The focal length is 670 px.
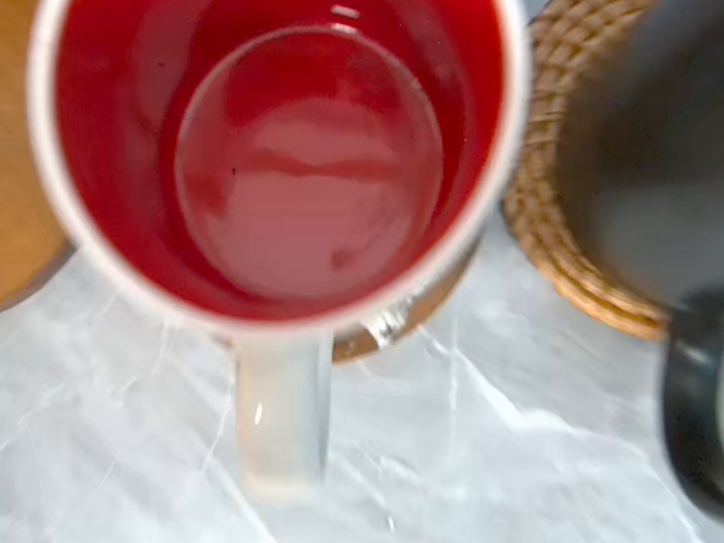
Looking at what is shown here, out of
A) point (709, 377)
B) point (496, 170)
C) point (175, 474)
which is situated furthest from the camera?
point (175, 474)

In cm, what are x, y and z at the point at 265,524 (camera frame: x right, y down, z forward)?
(-2.9, 6.9, 19.9)

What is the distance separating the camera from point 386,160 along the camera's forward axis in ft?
0.62

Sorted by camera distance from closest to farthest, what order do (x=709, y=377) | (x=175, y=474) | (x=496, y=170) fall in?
1. (x=496, y=170)
2. (x=709, y=377)
3. (x=175, y=474)

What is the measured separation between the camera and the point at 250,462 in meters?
0.13

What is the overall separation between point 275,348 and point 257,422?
0.01 metres

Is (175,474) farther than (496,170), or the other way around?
(175,474)

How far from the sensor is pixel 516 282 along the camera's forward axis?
0.666ft

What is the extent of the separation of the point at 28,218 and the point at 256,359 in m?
0.11

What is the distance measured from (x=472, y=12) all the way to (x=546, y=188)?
8.4 centimetres

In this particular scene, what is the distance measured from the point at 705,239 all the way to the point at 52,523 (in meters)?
0.19

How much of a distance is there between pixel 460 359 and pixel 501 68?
0.10 meters

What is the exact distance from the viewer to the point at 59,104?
4.45 inches

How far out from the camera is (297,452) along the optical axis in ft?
0.41

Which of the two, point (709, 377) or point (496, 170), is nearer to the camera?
point (496, 170)

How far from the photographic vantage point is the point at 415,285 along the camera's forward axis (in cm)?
11.0

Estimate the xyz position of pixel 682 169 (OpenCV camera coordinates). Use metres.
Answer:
(0.058, -0.018, 0.126)

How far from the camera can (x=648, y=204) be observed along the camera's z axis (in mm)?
144

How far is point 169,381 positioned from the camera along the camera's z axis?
20.1 cm

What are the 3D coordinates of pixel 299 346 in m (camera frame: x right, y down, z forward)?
(-0.012, 0.012, 0.119)

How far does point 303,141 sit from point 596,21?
0.10 meters

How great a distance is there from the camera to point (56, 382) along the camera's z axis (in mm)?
201
